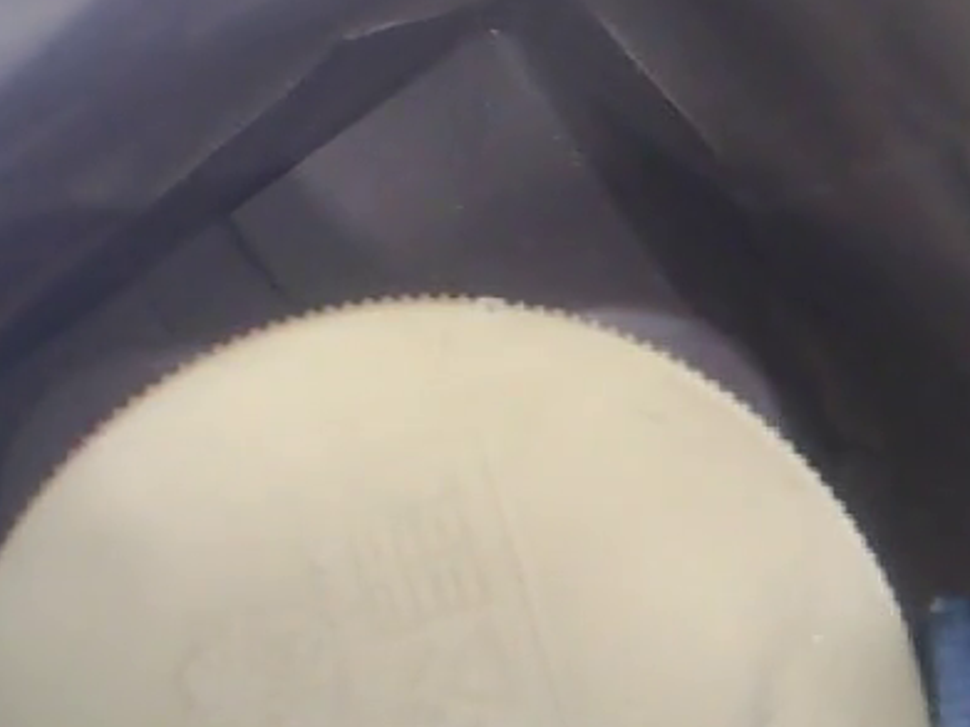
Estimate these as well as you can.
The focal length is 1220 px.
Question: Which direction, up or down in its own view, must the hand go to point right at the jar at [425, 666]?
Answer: up

